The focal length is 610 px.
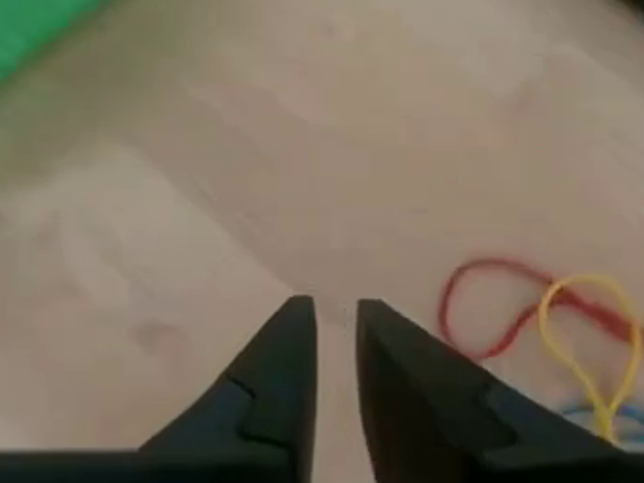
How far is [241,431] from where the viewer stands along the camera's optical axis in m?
0.061

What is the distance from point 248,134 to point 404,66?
0.061 meters

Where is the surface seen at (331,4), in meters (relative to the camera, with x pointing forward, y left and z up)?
(0.219, -0.003, 0.087)

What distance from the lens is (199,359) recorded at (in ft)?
0.643

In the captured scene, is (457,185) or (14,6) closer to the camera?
(14,6)

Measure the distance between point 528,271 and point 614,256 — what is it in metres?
0.030

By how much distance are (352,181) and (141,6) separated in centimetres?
10.1

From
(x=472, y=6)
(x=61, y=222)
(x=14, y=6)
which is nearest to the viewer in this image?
(x=14, y=6)

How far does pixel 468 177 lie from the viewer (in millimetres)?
211

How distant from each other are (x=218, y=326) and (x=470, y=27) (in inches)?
5.45

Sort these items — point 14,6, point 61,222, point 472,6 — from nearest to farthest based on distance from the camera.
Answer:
point 14,6 → point 61,222 → point 472,6

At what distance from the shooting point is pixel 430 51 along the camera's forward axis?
218 mm

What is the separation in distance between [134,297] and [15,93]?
8.6 centimetres

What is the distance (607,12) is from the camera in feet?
0.737

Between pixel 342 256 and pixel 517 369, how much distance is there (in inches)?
2.61

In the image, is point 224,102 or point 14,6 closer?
point 14,6

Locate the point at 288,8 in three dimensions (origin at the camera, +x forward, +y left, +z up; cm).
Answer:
(21.8, 1.3, 8.5)

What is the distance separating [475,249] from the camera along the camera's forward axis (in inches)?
8.16

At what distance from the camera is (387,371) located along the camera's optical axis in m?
0.086

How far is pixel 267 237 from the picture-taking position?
204mm

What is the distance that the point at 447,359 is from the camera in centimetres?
8.2

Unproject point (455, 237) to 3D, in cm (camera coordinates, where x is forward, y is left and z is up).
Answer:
(20.7, -4.4, 0.1)
